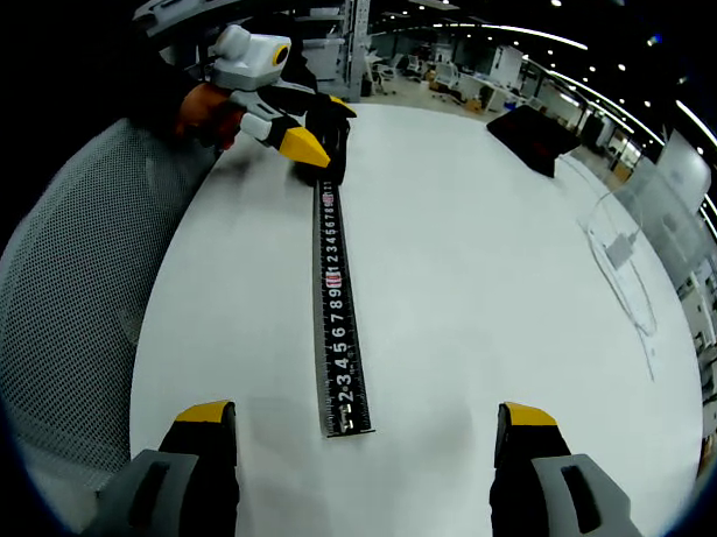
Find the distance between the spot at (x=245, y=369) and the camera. 14.0 centimeters
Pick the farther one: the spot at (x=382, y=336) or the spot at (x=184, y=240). the spot at (x=184, y=240)
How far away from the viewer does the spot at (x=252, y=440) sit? 11.3 centimeters
